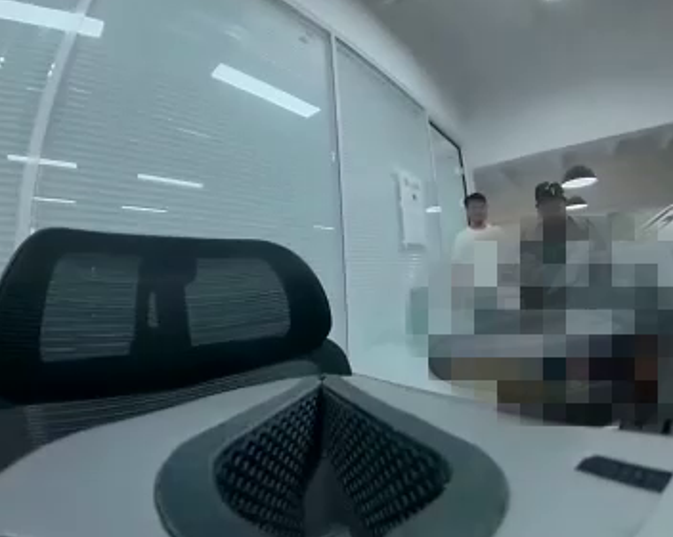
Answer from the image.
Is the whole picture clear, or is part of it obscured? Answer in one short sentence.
Part of the right side is hidden by blocky pixelation.

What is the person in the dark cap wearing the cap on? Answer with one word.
Head

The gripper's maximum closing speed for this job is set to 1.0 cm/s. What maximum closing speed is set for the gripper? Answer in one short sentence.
The maximum closing speed is set to 1.0 cm/s.

Give the 3D distance separating the surface at (x=377, y=64) and the spot near (x=159, y=310).
1.83 meters.

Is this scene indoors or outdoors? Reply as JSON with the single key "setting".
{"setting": "indoors"}

